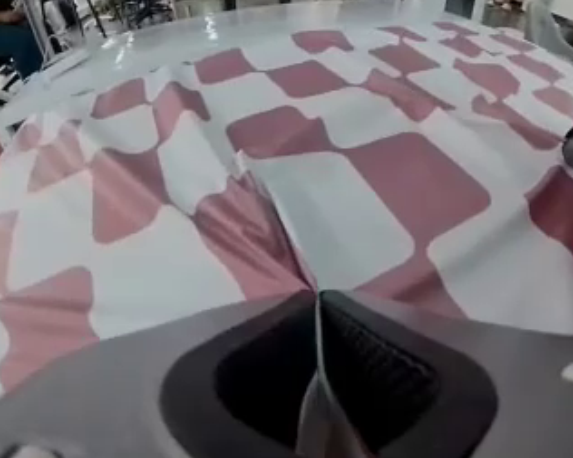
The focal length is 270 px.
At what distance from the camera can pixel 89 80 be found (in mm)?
621

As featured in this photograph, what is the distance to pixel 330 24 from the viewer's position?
77.0 centimetres

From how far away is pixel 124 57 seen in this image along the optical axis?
2.318ft

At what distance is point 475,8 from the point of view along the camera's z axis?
79.8 cm
